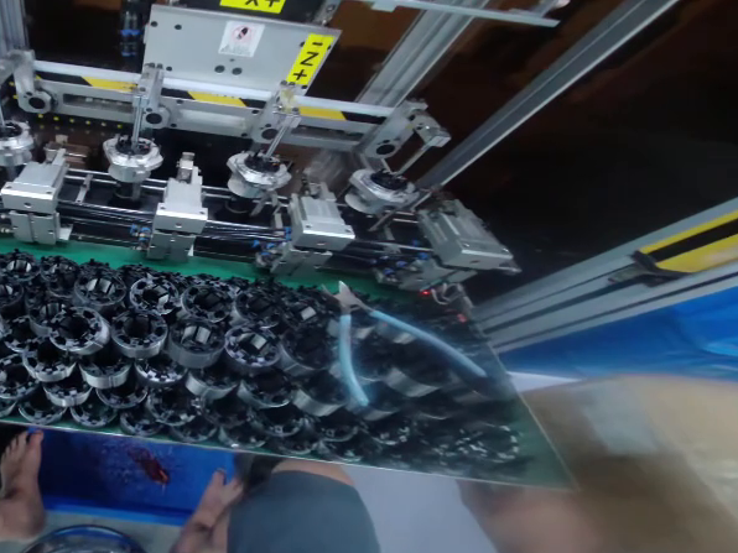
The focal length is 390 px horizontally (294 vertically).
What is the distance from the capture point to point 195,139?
653 millimetres

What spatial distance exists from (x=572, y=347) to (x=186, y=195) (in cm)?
75.4

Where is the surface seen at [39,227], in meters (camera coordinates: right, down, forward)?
(-0.375, -0.072, 0.367)

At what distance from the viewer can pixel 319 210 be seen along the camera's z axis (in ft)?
1.690

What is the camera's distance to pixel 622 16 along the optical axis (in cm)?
75.0

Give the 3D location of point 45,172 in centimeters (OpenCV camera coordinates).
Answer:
(-34.6, -16.0, 34.0)

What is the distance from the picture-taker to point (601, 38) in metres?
0.764

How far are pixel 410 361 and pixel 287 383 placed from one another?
11.3 centimetres

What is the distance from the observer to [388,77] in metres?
1.128

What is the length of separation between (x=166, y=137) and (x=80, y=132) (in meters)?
0.514

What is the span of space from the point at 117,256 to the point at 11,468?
2.321ft

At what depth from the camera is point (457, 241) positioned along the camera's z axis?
0.585 meters

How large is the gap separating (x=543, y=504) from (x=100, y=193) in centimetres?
77.3

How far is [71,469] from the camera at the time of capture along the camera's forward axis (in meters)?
0.902

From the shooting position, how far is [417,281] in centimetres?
64.3

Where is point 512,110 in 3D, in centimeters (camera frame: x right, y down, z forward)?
(23.0, -39.3, 87.2)

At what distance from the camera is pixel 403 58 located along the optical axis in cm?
109.8
